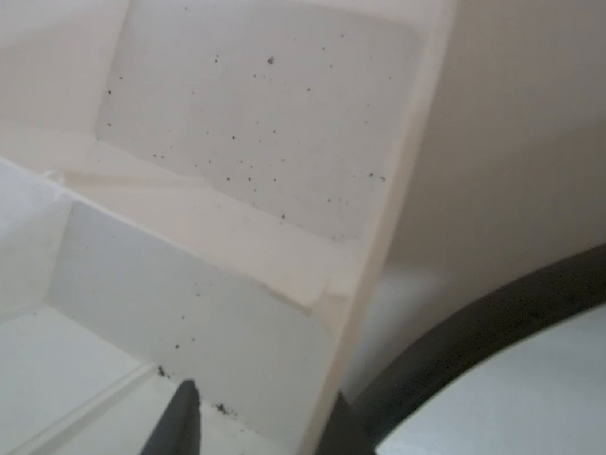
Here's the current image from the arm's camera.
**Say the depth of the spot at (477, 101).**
Approx. 14.0 cm

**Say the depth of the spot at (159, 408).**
Approx. 16.4 cm

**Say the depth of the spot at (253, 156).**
Approx. 15.3 cm

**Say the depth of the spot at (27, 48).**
Approx. 13.1 cm

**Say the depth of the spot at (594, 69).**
Approx. 13.5 cm

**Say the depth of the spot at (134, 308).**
Approx. 17.3 cm

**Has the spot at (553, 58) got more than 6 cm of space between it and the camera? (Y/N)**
Y

